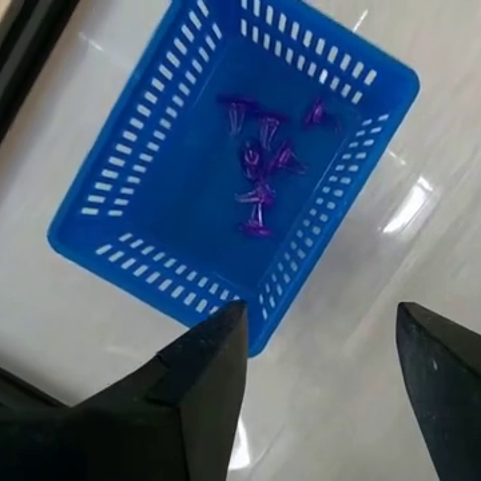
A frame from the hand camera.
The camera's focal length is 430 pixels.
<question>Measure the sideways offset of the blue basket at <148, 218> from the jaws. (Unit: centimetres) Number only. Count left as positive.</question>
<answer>+8.8</answer>
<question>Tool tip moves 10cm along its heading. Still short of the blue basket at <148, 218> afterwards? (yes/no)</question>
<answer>yes</answer>
